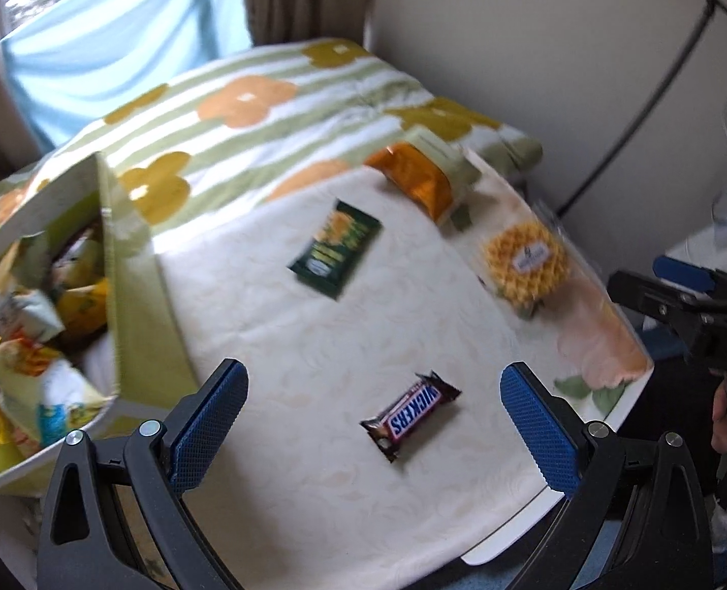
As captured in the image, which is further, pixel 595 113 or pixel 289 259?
pixel 595 113

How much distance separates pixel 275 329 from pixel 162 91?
1038 millimetres

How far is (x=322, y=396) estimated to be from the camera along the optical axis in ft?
0.828

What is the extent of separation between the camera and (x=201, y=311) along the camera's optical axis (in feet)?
0.906

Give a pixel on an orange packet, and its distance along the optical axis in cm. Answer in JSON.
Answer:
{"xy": [414, 177], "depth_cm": 31.8}

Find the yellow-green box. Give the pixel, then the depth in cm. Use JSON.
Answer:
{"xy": [137, 289], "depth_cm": 20.2}

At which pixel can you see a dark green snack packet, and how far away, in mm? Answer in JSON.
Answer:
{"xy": [336, 249], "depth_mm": 313}

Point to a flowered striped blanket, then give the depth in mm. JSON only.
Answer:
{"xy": [254, 101], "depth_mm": 721}

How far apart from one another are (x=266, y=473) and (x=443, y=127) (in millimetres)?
690

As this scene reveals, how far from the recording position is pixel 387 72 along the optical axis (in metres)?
0.790

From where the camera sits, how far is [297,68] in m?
0.816

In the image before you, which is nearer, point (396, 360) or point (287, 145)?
point (396, 360)

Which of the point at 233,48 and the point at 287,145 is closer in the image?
the point at 287,145

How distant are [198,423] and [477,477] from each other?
0.240 metres

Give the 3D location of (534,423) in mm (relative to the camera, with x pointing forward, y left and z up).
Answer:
(81, -52, -40)

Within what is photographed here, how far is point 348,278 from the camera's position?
301mm

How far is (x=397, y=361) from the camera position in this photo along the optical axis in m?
0.269

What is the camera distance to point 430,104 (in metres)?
0.709

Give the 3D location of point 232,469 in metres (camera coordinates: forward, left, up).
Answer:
(0.218, 0.110, -0.147)

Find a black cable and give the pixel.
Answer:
(646, 108)

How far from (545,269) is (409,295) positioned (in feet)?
0.466

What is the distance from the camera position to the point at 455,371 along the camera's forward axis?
0.265m

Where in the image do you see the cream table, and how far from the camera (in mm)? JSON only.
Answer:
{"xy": [325, 473], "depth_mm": 224}
